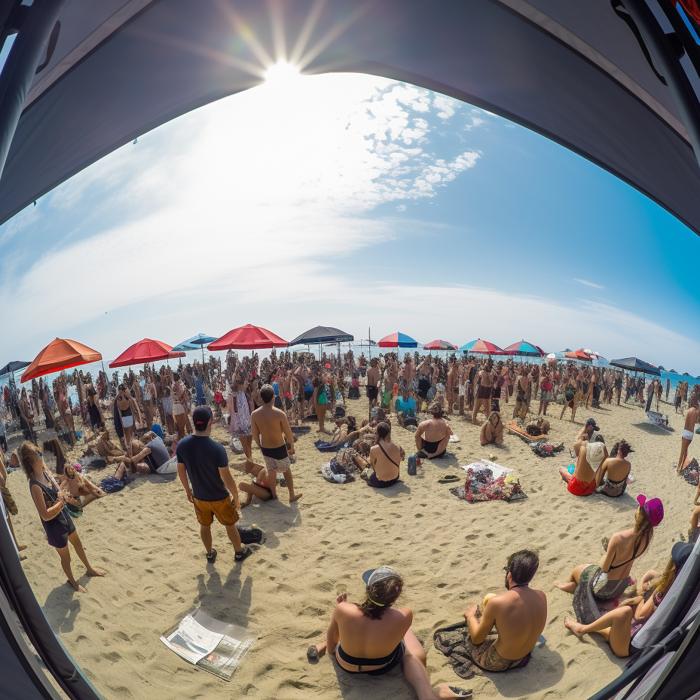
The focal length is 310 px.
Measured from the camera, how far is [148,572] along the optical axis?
9.77 feet

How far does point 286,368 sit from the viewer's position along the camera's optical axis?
1008 centimetres

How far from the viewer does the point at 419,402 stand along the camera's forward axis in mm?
8848

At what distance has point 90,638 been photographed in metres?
2.33

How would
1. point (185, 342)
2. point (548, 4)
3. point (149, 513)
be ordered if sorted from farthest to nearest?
point (185, 342), point (149, 513), point (548, 4)

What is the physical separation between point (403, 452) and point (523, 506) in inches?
81.2

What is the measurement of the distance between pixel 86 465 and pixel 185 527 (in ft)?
10.5

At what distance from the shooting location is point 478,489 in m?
4.37

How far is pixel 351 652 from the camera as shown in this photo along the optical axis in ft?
6.38

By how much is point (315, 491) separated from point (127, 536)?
2255 mm

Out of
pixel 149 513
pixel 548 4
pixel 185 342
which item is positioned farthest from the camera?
pixel 185 342

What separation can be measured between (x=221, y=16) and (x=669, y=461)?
986 cm

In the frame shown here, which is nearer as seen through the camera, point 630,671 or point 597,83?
point 630,671

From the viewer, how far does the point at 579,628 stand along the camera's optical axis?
222cm

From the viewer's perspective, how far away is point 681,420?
11.2 m

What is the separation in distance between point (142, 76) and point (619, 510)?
22.4 ft

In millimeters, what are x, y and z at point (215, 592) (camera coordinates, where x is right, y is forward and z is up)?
(-1173, 2678, -2154)

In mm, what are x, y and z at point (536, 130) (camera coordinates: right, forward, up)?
(1764, 2967, 2035)

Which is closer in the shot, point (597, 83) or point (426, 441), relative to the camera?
point (597, 83)

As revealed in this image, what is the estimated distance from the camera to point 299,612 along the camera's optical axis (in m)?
2.49

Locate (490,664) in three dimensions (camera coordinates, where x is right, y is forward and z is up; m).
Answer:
(0.97, 2.01, -2.17)

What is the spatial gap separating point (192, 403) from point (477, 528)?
7.36 m

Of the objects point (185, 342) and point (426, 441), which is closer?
point (426, 441)
